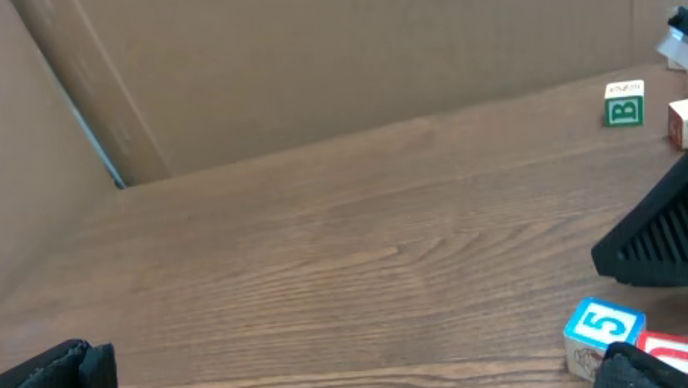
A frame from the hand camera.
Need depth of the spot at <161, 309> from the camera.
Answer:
~438mm.
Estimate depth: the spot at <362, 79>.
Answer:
~629mm.
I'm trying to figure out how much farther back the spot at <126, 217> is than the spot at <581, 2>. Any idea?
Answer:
~123mm.
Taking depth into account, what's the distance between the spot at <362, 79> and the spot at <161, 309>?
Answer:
~366mm.
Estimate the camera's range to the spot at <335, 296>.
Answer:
~378mm.
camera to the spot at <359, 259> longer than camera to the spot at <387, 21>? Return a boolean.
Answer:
False
